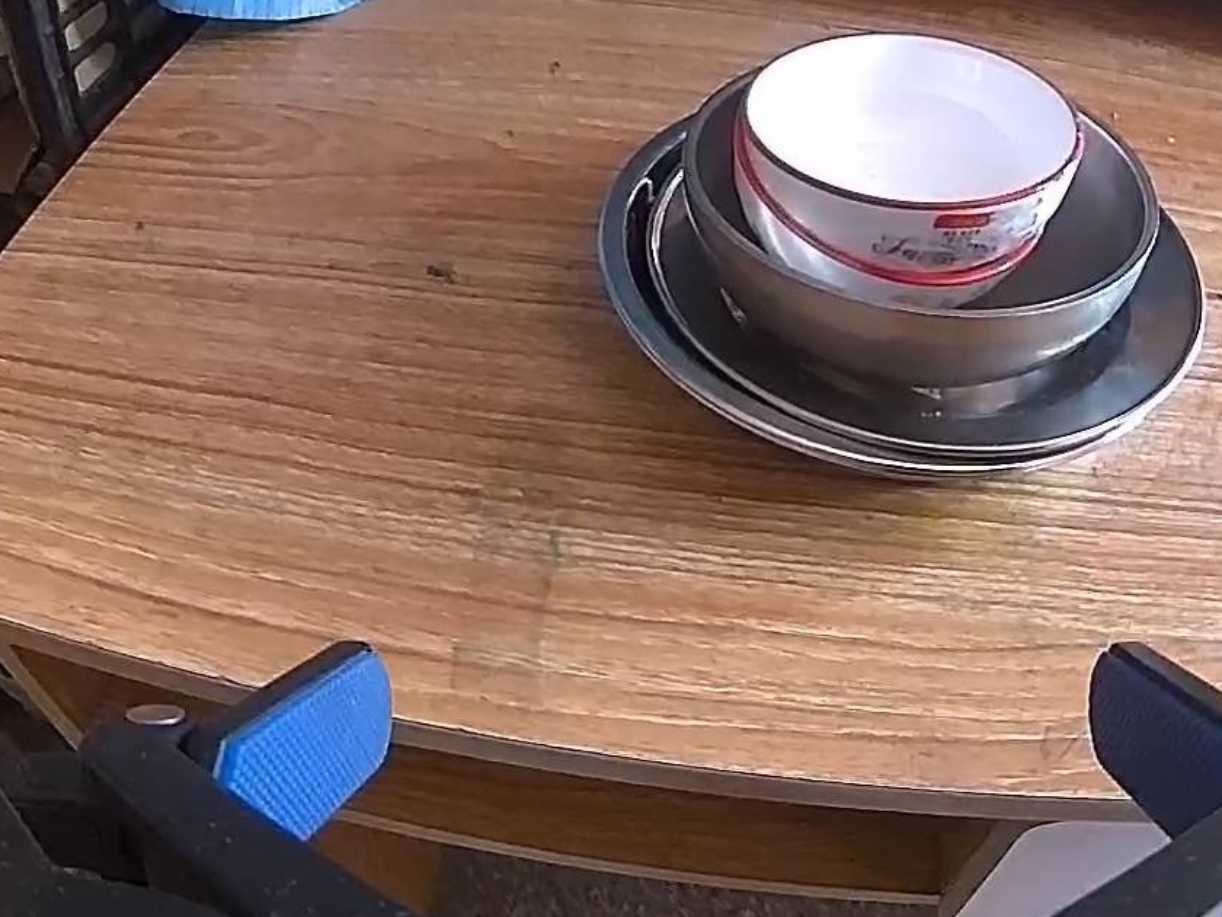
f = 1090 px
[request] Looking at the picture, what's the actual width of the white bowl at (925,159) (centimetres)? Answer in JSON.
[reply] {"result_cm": 8.3}
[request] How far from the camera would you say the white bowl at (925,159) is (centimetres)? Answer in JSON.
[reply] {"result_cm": 26.3}
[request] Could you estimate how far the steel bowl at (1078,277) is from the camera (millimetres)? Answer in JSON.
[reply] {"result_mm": 264}
